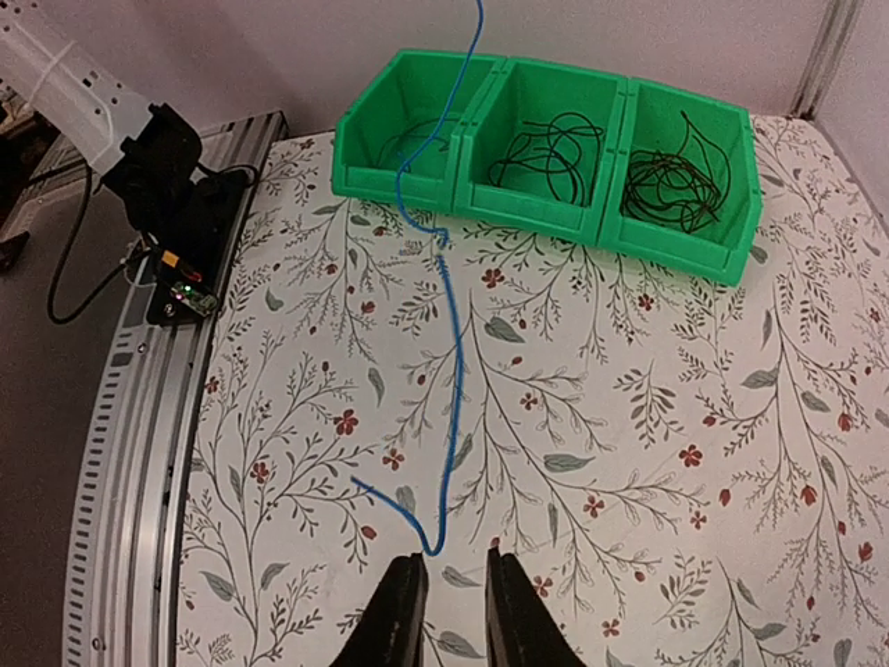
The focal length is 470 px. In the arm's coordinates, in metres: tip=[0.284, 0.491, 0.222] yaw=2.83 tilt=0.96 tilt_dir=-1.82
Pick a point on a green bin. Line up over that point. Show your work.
Green bin: pixel (535, 214)
Going straight down, the gripper lands at: (483, 575)
Offset right in the image ≈ 0.057 m
Offset up in the image ≈ 0.258 m
Image right, in the arm's axes = (cos(yaw), sin(yaw)) = (cos(2.83), sin(2.83)) = (-0.952, 0.307)
Image up, in the arm's axes = (-sin(yaw), cos(yaw)) = (-0.307, -0.952)
Move = offset right × image right + offset up × image up = 0.057 × (-0.952, 0.307) + 0.258 × (-0.307, -0.952) = (-0.133, -0.228) m
New position = tip + move = (0.284, 0.491) + (-0.133, -0.228) = (0.151, 0.263) m
Distance to move = √((-0.133)² + (-0.228)²) = 0.264 m
Lined up before the move (within 0.02 m)? 0.264 ≥ 0.02, so no
